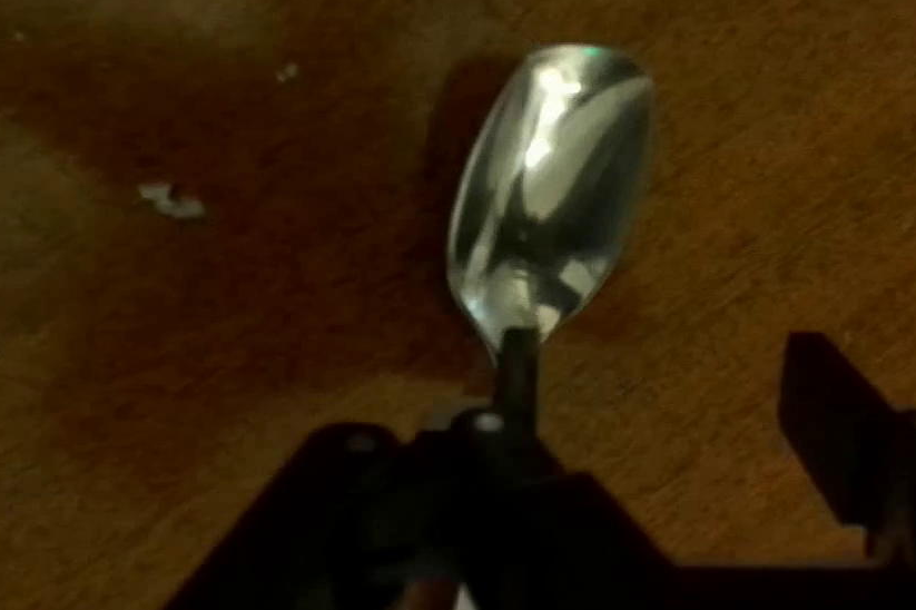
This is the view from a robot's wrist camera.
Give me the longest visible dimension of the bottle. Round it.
not found
Give a pixel on the spoon, and its distance along the optical axis in inches.
561,177, 7 inches
Give the pixel coordinates of the table.
849,167
